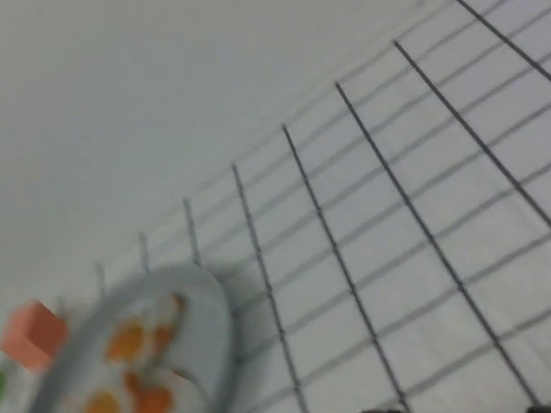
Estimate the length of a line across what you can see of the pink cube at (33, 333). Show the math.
Actual size ~ 4.9 cm
Endpoints: (16, 360), (49, 310)
Size in pixels = sqrt((49 - 16)**2 + (360 - 310)**2) = 60 px
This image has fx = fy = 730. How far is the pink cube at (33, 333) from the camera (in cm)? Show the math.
Depth = focal length * actual size / size in pixels = 730 * 4.9 / 60 = 59.6 cm
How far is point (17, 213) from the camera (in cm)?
61.6
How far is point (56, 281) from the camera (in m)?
0.659
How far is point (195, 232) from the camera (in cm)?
55.3
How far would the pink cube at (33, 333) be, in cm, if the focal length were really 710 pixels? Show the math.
Depth = focal length * actual size / size in pixels = 710 * 4.9 / 60 = 58.0 cm
